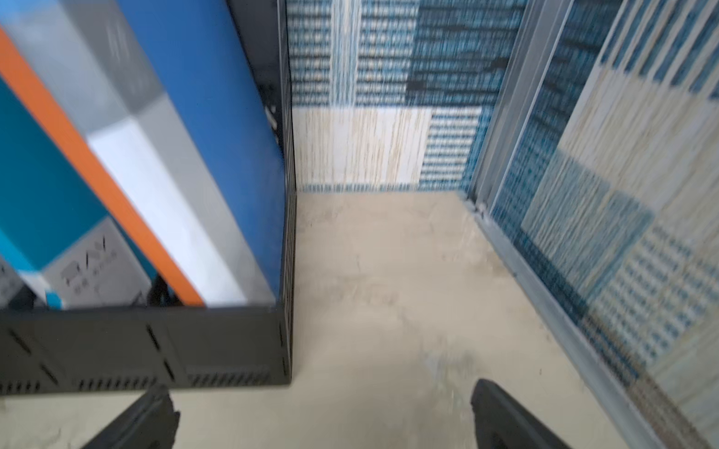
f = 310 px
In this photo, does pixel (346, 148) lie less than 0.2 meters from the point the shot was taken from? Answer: No.
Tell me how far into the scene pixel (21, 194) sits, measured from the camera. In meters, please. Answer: Approx. 0.163 meters.
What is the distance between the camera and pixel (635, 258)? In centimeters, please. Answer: Approx. 29.6 centimeters.
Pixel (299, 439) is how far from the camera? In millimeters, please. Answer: Approx. 216 millimeters.
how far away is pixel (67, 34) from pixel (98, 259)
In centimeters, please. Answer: Approx. 15.8 centimeters.
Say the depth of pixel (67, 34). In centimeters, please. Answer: Approx. 10.5 centimeters.
